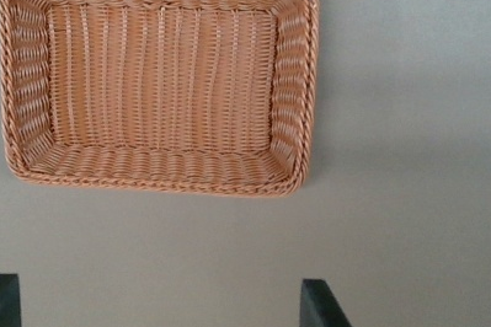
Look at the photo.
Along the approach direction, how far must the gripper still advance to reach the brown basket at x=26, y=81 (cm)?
39.9 centimeters

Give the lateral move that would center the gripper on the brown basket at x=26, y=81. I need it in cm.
left: 18.2 centimeters

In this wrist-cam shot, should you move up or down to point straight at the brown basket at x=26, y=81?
up

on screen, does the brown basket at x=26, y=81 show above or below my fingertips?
above

